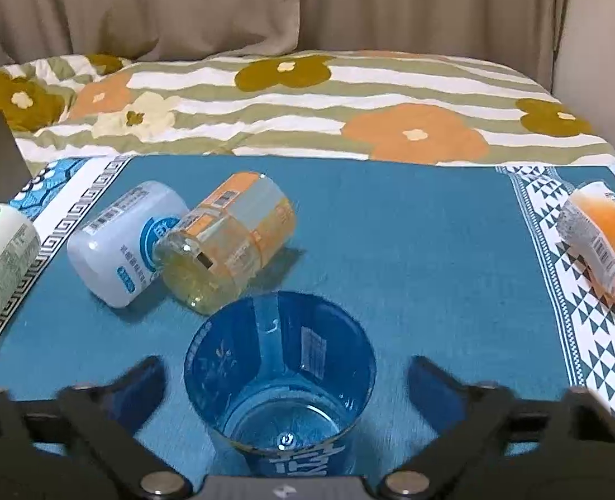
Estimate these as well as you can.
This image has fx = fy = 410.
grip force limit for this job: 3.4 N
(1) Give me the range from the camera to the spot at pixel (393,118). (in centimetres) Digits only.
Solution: 85.8
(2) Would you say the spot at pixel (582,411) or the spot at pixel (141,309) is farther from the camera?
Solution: spot at pixel (141,309)
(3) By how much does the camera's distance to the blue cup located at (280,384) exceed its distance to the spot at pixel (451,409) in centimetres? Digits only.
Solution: 8.9
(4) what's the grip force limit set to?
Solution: the grip force limit is 3.4 N.
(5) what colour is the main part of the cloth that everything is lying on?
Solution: the main part of the cloth is blue.
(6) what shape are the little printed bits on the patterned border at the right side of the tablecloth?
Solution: they're mostly little triangles.
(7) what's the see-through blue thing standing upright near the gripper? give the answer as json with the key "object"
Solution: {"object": "cup"}
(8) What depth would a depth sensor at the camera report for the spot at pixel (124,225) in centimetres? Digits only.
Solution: 24.5
